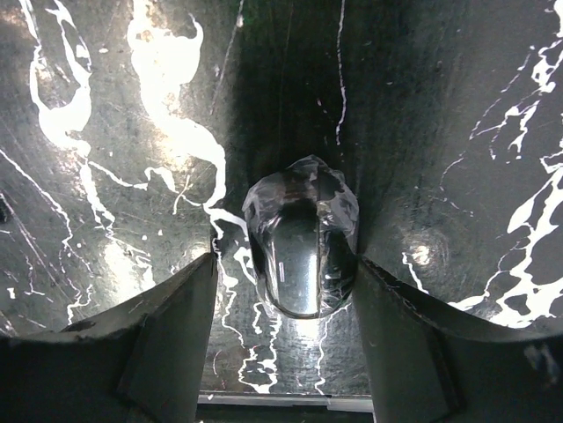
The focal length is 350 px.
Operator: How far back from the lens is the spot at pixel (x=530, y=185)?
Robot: Roughly 12.7 centimetres from the viewpoint.
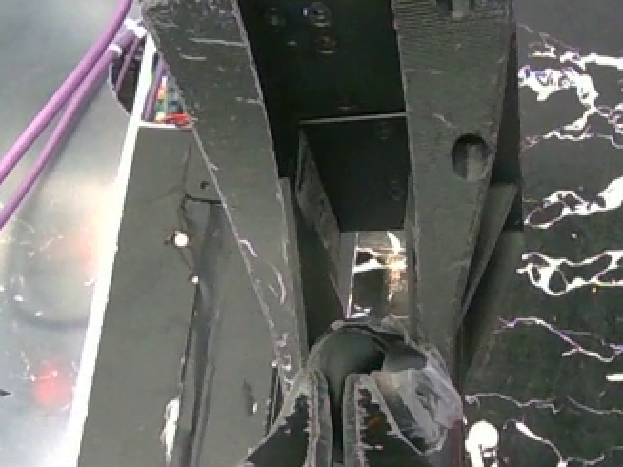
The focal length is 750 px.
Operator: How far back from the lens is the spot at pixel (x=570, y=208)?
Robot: Roughly 51.1 centimetres from the viewpoint.
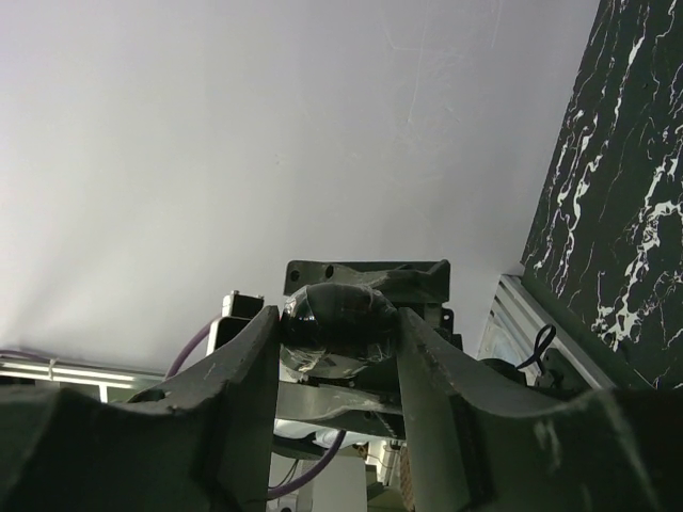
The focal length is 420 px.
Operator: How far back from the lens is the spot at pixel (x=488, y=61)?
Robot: Roughly 60.4 centimetres from the viewpoint.
